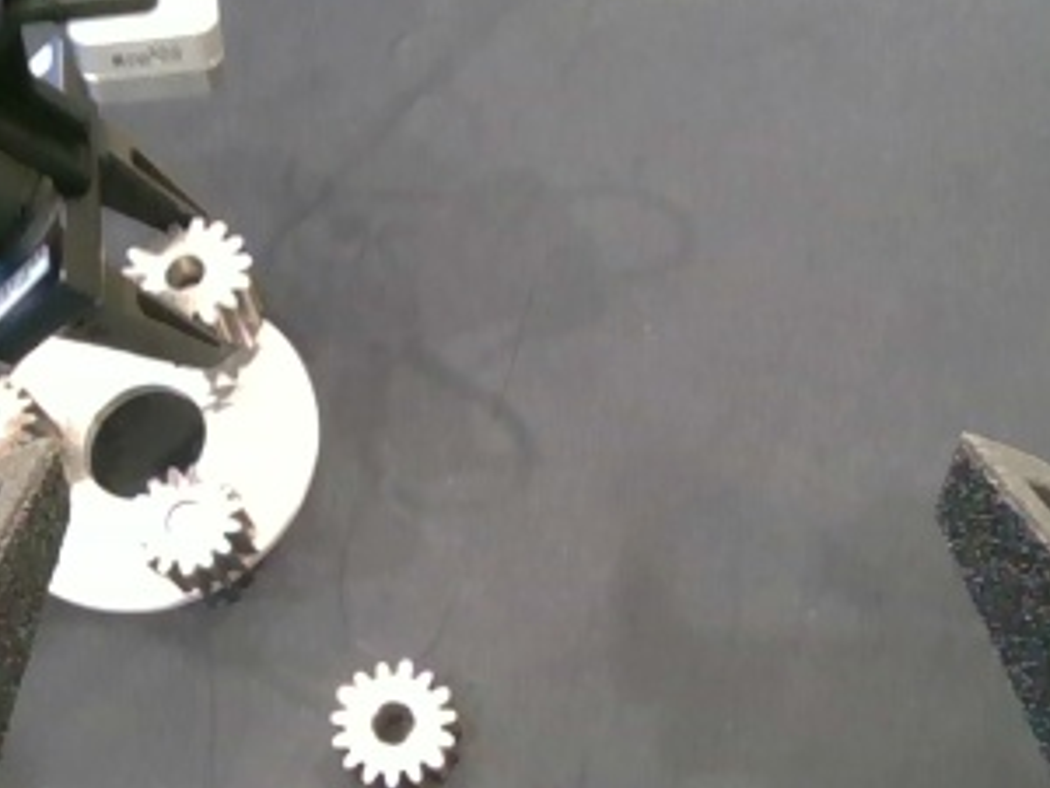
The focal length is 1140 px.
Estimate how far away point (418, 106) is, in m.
0.50
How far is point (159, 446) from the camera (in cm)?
45.1
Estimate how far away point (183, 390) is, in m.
0.46
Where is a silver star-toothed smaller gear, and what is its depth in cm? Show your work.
Location: (397, 719)
Edge pixels: (334, 724), (456, 724)
Apparent size = 456 − 334 = 122 px
True size ≈ 4.1 cm
Depth = focal length × true size ÷ apparent size = 1140 × 4.1 ÷ 122 = 38.3 cm
